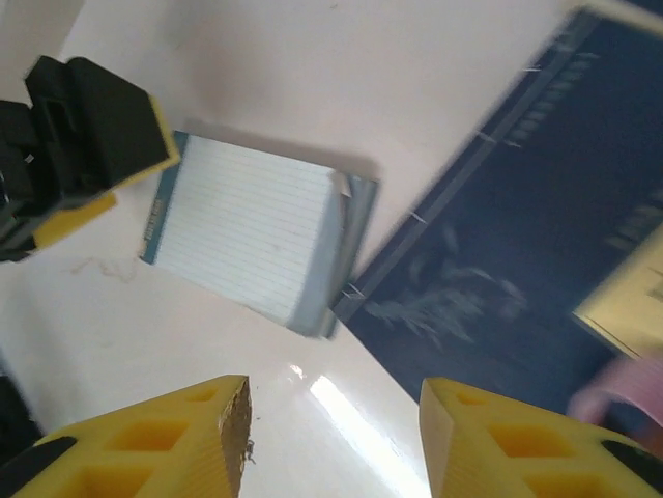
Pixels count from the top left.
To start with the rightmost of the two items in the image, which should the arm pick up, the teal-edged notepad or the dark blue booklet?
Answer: the dark blue booklet
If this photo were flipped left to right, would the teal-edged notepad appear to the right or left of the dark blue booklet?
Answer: right
